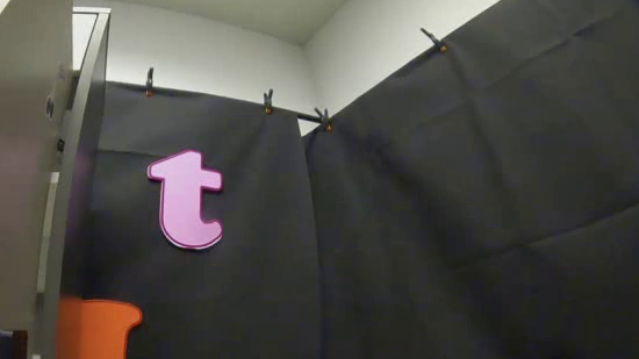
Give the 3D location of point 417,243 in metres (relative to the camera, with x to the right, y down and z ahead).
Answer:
(0.199, 0.128, 0.707)

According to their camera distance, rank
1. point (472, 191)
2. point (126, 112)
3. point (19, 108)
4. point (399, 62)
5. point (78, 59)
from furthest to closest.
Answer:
1. point (399, 62)
2. point (126, 112)
3. point (472, 191)
4. point (78, 59)
5. point (19, 108)

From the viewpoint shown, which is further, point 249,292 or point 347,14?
point 347,14

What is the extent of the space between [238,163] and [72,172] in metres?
0.61

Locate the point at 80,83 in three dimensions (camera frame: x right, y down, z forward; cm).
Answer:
(-26.6, -14.6, 36.5)

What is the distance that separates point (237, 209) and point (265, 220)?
72 millimetres

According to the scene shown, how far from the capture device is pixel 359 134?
0.95 metres

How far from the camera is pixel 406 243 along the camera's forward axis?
73.1 cm

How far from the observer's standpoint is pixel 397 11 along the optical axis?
1.32 m

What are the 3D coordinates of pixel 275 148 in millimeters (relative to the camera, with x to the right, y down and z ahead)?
(-113, -94, 990)

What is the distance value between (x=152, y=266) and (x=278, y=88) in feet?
3.84

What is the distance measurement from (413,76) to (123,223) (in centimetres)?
76.5

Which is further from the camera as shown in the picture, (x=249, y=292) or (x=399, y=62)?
(x=399, y=62)

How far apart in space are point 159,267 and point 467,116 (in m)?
0.73

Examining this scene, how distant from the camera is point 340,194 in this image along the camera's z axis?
935mm

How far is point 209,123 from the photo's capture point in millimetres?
951

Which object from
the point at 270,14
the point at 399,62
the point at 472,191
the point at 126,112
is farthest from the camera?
the point at 270,14

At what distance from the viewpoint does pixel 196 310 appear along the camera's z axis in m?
0.69

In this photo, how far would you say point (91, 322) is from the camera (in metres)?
0.59

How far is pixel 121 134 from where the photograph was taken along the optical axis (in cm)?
82.7

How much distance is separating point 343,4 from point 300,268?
148.2 centimetres

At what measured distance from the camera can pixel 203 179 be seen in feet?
2.78
